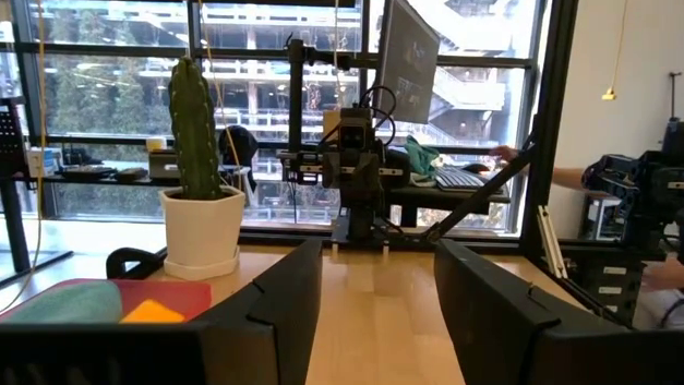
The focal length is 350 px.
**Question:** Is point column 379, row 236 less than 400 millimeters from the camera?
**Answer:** no

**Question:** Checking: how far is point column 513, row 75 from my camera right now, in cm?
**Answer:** approximately 343.0 centimeters

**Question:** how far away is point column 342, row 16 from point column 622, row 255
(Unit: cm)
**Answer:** approximately 329.8 centimeters

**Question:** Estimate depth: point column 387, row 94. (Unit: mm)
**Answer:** approximately 1087 millimeters

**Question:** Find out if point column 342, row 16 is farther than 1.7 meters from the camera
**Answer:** yes

